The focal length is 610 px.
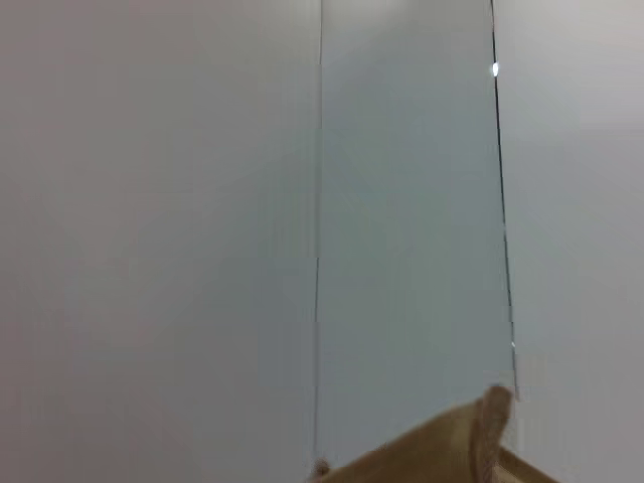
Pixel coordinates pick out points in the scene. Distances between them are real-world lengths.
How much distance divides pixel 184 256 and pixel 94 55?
0.525 feet

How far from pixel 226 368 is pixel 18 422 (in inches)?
6.31

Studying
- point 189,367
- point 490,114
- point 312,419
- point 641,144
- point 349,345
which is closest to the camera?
point 189,367

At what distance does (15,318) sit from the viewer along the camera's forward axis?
1.227 feet

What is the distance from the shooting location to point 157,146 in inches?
18.78

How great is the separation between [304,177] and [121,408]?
282mm

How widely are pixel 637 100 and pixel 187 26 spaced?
2.029 feet

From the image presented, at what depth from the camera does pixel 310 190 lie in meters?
0.60

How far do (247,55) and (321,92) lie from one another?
0.10 meters

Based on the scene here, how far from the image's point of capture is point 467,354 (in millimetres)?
749

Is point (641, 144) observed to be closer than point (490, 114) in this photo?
Yes

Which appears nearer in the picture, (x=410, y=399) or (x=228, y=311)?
(x=228, y=311)

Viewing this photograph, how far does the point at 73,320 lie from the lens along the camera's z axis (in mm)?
402

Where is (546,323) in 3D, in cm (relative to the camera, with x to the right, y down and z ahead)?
(30.7, 10.5, 81.9)

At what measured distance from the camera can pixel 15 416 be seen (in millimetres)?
363

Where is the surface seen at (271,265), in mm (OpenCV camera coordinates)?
(-39, 19, 543)

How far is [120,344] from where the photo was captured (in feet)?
1.39

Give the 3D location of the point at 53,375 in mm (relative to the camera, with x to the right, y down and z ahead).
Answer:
(-163, 82, 385)

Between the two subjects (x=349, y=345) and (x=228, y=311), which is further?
(x=349, y=345)

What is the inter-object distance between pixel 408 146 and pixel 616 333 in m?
0.35

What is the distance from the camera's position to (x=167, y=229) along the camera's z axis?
0.47 meters

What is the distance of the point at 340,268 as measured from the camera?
0.61 m

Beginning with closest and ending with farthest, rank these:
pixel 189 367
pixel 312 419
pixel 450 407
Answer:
1. pixel 189 367
2. pixel 312 419
3. pixel 450 407
